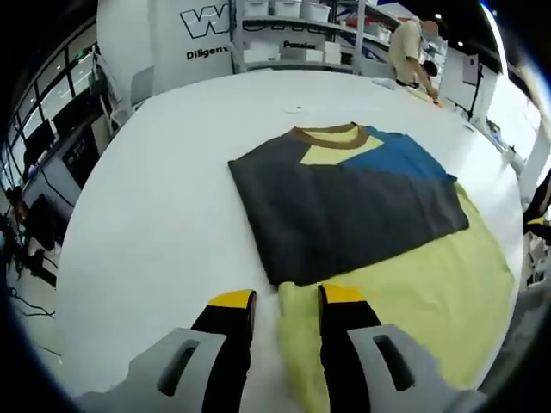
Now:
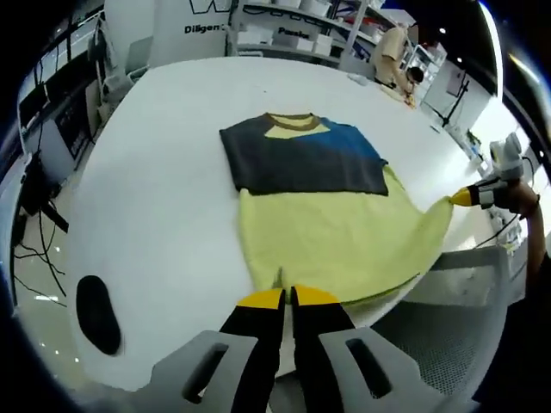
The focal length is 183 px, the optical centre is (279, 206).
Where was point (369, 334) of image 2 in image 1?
on the gripper
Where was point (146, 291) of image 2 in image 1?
out of view
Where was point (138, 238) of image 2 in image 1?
out of view
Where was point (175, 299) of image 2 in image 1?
out of view
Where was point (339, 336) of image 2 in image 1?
on the gripper
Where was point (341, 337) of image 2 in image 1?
on the gripper
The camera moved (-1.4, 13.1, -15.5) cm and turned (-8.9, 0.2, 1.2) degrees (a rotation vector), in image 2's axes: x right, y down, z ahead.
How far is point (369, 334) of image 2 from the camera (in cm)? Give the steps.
In image 1: it moves with the camera, so can't triangulate
Depth ≈ 5.1 cm
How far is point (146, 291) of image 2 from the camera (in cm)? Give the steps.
In image 1: out of view, so can't triangulate
Depth ≈ 15.3 cm
